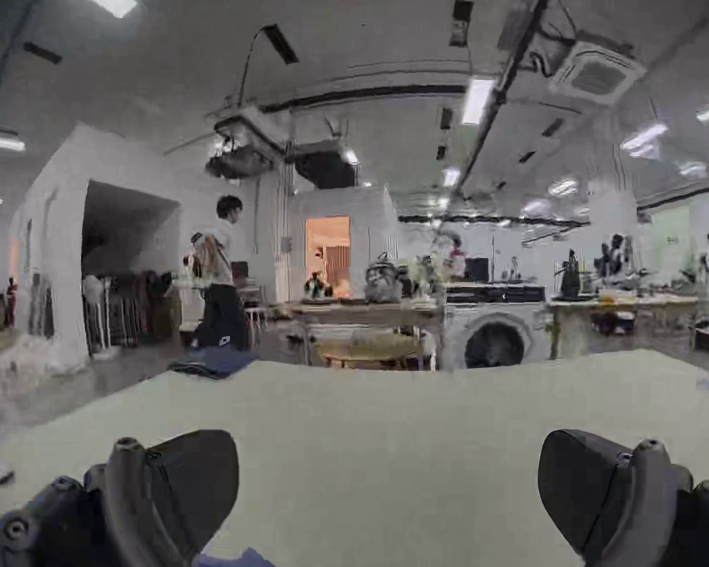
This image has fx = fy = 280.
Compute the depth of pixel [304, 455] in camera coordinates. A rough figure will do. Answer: 0.5 m
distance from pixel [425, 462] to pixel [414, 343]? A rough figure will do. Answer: 1.4 m
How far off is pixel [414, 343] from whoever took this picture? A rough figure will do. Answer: 1.8 m
